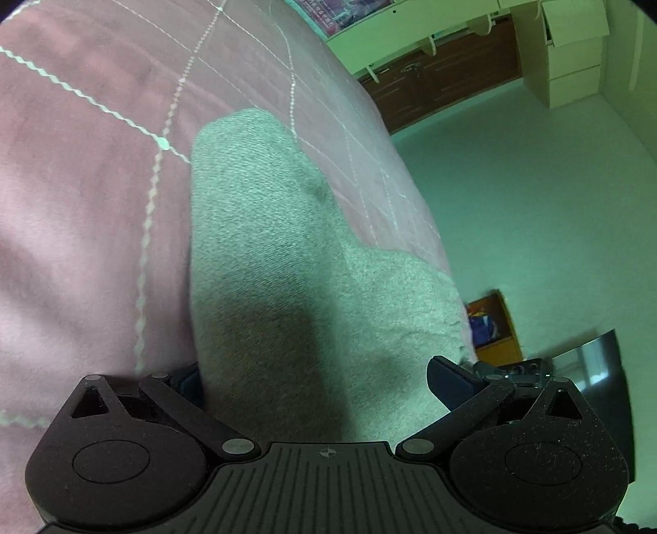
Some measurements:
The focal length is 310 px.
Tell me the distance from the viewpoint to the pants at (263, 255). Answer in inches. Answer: 4.8 inches
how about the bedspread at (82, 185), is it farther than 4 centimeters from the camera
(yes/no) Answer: yes
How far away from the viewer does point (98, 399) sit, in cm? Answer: 7.2 centimeters
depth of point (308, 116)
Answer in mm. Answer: 391 millimeters
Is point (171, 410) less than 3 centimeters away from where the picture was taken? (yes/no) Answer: no
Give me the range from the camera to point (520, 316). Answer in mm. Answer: 2115 millimeters
